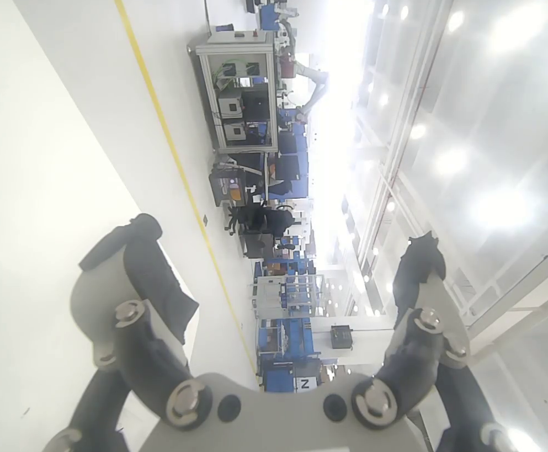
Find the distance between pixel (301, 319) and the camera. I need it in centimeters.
666.3 centimeters
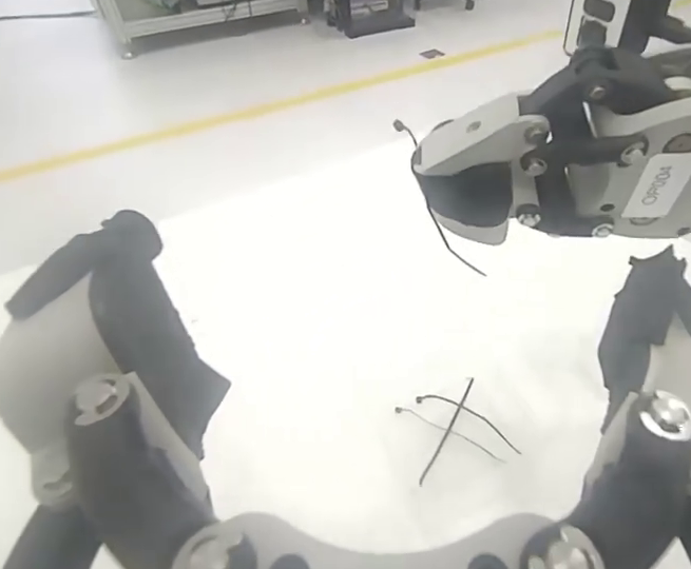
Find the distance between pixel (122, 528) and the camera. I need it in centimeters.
6.9 centimeters
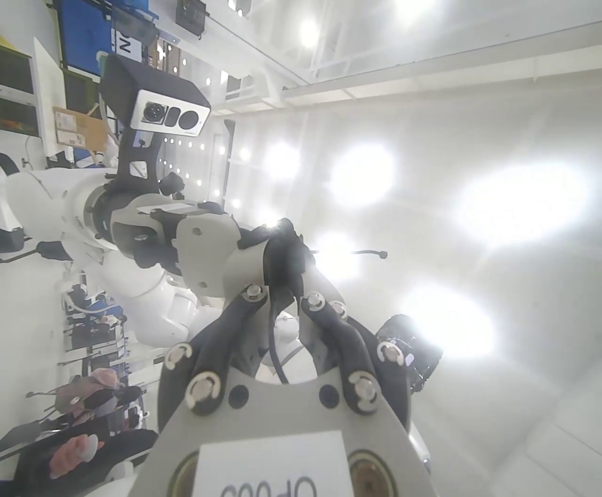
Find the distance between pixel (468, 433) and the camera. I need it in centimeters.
347.6 centimeters
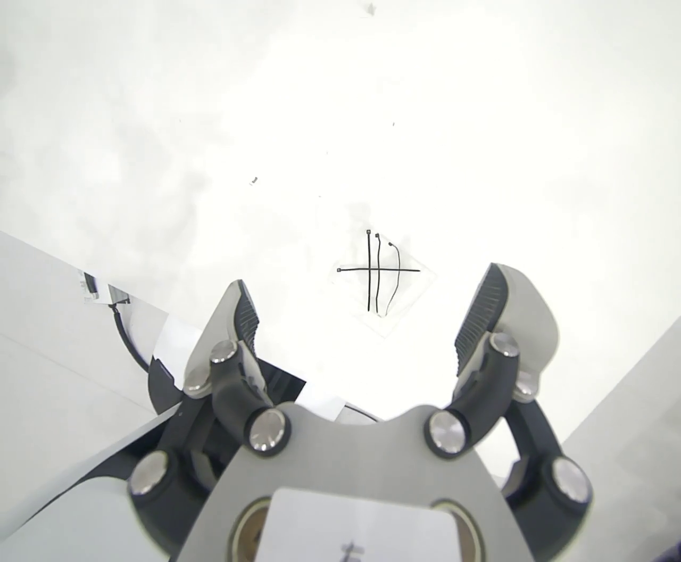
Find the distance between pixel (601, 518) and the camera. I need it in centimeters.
118.8 centimeters
